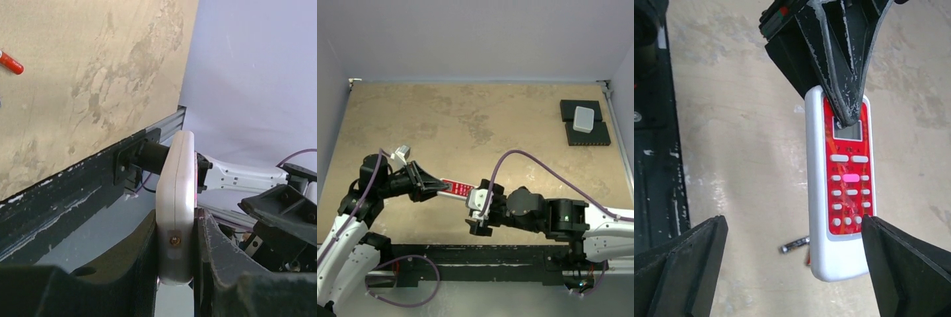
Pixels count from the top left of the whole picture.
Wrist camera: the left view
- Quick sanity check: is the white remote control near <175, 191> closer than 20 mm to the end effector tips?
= No.
